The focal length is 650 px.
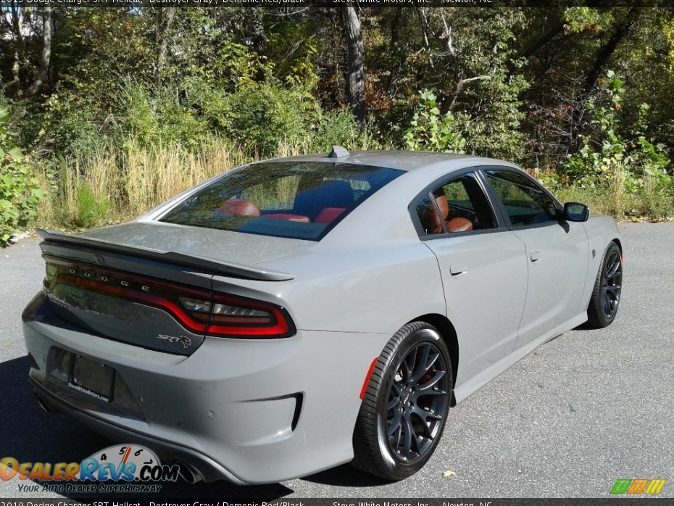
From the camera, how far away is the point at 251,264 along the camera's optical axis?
2561 millimetres

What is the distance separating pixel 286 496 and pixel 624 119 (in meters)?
25.1

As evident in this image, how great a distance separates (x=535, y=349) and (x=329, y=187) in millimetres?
1801

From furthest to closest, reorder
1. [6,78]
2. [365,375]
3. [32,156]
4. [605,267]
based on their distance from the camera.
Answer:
[6,78]
[32,156]
[605,267]
[365,375]

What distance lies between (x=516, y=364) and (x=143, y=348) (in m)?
2.83

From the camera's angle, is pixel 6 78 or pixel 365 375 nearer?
pixel 365 375

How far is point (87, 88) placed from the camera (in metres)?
18.2

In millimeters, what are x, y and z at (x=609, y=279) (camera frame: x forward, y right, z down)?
(5279, 2224, 215)

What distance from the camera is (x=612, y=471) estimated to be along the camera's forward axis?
3050 millimetres

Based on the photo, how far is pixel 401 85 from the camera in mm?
21397

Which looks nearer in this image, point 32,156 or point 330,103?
point 32,156

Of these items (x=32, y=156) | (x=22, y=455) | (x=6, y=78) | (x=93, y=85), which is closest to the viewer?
(x=22, y=455)

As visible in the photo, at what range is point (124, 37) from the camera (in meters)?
19.1

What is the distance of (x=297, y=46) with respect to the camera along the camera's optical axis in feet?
75.1

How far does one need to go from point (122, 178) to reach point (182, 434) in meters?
9.01

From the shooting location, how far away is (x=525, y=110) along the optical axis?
25.3m

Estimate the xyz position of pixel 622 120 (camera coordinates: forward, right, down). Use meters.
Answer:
(24.26, 10.71, -4.96)

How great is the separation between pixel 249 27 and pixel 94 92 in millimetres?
7156

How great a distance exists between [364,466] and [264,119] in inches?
466

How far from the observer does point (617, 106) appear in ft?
42.5

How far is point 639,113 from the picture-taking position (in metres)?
14.6

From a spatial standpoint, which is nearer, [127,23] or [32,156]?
[32,156]

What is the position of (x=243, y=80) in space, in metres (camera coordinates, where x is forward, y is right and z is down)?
(20.29, -2.94, -5.39)
